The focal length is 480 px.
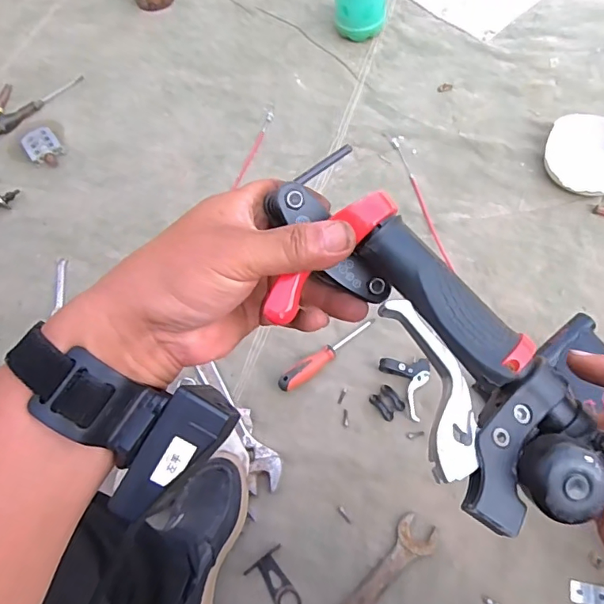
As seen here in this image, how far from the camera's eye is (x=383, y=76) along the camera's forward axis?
42.46 inches

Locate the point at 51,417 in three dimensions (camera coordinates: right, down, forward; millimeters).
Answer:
(-114, 52, 225)

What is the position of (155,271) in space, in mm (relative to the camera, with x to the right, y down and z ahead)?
(-71, -15, 236)

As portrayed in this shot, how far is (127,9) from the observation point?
46.66 inches

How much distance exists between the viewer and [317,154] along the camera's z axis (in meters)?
1.011

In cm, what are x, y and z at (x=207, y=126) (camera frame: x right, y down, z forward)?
(-21.0, -39.0, 105.8)

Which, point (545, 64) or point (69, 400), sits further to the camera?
point (545, 64)

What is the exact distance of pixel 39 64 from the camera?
1096 millimetres

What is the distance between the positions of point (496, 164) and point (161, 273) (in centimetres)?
91.5

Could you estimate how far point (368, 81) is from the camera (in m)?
1.080

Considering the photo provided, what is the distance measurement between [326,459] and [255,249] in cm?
59.8

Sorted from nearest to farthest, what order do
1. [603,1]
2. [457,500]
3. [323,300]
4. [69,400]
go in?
1. [69,400]
2. [323,300]
3. [457,500]
4. [603,1]

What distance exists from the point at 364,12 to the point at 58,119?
2.344 ft

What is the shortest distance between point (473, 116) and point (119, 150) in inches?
30.13

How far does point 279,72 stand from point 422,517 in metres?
0.964

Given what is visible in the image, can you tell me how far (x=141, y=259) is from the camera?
0.239m

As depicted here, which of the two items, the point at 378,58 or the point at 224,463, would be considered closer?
the point at 224,463

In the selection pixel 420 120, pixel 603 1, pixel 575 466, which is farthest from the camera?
pixel 603 1

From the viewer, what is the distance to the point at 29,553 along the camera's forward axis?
0.229 m

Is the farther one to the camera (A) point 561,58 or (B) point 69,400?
(A) point 561,58

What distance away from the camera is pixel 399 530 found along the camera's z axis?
2.325ft

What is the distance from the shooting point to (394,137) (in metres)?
1.012

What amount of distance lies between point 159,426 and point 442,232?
2.581 ft
